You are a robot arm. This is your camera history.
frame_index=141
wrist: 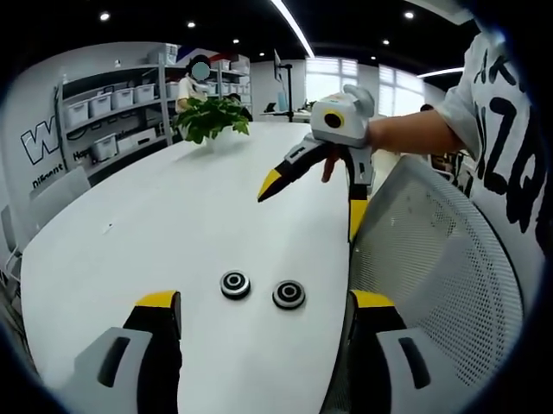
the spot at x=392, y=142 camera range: 9.9 in
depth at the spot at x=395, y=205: 10.4 in
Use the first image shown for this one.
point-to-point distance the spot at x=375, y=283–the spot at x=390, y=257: 1.8 in
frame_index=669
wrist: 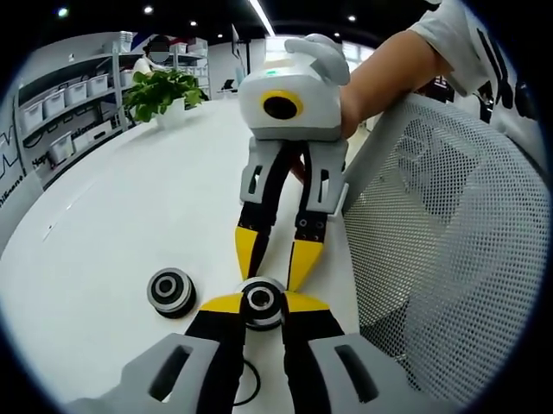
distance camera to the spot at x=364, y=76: 6.5 in
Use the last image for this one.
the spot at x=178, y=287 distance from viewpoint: 4.7 in
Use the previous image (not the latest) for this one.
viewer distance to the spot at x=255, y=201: 17.5 in
